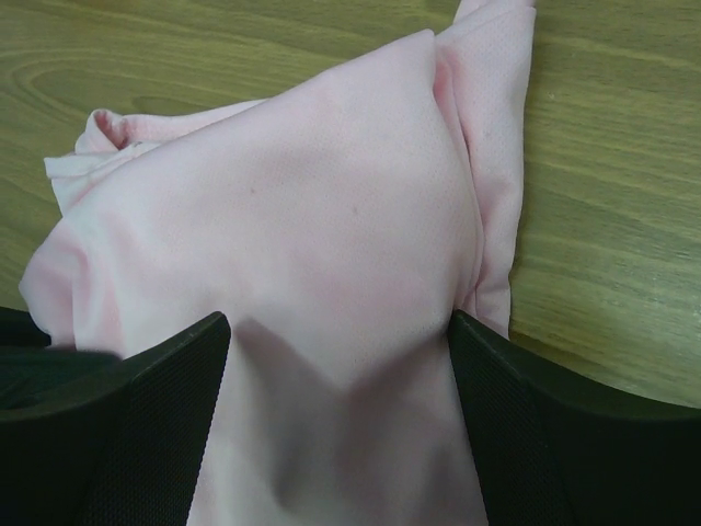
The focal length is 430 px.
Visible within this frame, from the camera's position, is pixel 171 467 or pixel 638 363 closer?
pixel 171 467

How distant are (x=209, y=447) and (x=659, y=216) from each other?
0.562 ft

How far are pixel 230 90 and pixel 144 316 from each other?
110 mm

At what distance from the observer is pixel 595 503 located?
0.064 meters

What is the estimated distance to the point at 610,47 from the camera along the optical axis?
138mm

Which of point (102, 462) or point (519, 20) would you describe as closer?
point (102, 462)

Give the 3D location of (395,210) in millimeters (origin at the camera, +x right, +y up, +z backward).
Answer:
(14, 18, -140)

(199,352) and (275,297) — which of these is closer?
(199,352)

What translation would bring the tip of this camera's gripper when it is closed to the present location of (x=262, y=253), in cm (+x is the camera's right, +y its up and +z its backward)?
(-2.7, 2.4, -0.6)

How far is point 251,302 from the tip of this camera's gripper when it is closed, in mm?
32

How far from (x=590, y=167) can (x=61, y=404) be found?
15.4cm

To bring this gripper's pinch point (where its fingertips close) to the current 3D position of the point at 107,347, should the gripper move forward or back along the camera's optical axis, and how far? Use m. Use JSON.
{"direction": "forward", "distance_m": 0.037}

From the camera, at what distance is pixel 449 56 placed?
141 mm

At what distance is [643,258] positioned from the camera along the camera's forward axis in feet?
0.433

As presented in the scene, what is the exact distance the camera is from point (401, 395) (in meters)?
0.140

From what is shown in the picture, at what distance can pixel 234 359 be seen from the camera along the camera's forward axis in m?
0.156

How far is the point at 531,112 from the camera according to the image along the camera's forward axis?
0.147 metres

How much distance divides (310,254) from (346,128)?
0.045 meters

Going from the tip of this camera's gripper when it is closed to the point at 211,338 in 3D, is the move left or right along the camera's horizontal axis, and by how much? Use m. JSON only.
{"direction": "left", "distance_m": 0.038}

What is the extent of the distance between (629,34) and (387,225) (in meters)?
0.098

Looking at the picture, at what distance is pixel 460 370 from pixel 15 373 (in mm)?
172

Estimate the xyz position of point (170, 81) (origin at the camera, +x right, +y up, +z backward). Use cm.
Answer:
(-9.3, 9.3, -21.7)

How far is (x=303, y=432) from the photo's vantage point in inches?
5.76

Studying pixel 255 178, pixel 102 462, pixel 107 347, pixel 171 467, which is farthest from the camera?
pixel 107 347

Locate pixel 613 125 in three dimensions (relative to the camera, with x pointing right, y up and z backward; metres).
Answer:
(0.084, 0.045, -0.137)

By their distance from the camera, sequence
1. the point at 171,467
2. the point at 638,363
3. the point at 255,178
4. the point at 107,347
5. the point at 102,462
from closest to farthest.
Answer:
the point at 102,462 → the point at 171,467 → the point at 638,363 → the point at 255,178 → the point at 107,347

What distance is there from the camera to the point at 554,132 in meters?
0.144
